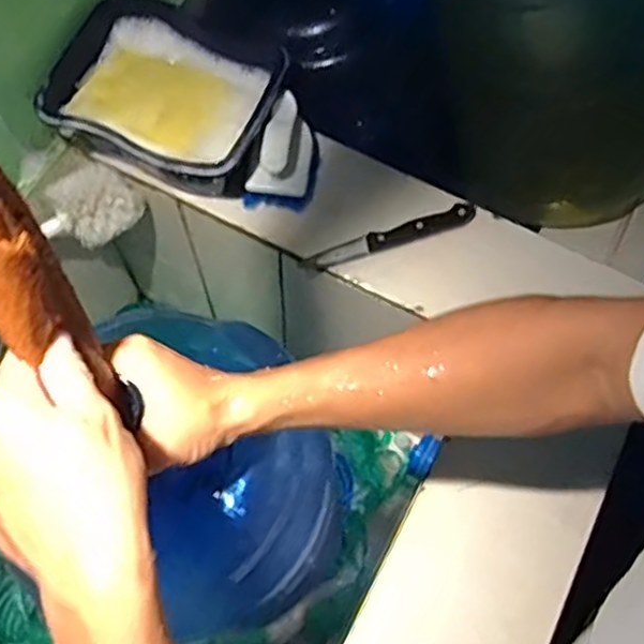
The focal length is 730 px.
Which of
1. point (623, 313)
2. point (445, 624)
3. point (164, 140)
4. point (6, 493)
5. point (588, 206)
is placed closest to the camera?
point (6, 493)

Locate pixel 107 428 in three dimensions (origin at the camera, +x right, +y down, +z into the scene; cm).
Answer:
(-10.1, 5.0, 34.1)

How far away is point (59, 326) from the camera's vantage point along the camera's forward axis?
0.375 metres

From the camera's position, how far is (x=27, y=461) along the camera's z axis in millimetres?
328

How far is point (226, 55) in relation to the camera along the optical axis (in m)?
0.730

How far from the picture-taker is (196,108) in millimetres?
709

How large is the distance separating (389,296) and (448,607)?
0.918 feet

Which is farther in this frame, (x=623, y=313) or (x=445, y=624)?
(x=445, y=624)

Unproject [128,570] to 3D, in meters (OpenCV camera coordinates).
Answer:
(-0.083, 0.106, 0.308)

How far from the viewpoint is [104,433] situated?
1.105ft

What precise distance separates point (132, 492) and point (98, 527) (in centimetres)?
2.1

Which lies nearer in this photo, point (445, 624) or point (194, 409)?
point (194, 409)

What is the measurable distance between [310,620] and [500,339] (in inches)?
23.44

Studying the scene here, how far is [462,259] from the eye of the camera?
705 mm

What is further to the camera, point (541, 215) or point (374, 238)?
point (541, 215)

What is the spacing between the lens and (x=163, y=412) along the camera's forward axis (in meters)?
0.423

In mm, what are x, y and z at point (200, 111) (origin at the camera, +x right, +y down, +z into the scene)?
(-117, -202, 707)

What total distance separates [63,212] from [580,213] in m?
0.595

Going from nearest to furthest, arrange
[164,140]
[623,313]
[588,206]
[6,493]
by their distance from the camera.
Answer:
[6,493], [623,313], [164,140], [588,206]

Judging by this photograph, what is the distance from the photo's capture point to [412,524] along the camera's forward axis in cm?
60.8

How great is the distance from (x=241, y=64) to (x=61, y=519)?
533mm

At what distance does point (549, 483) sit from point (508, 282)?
192mm

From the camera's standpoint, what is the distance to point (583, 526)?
61.2 centimetres
